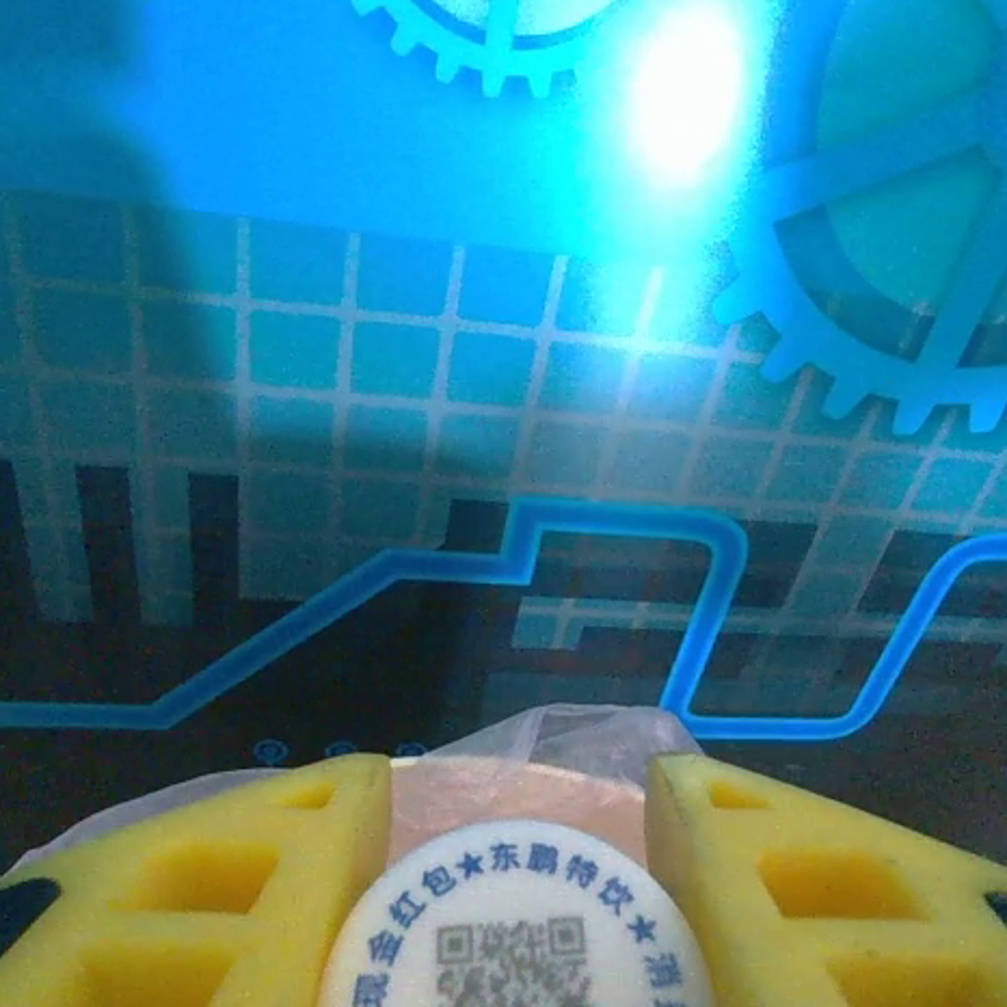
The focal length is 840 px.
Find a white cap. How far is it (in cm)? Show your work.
Position in the image: (508, 910)
Edges: (353, 912), (679, 912)
Apparent size = 679 - 353 = 326 px
True size ≈ 2.6 cm
Distance from the camera = focal length * true size / apparent size = 840 * 2.6 / 326 = 6.7 cm
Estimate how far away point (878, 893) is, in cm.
6.8
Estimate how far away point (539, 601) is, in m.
0.400
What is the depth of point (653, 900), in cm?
6.8
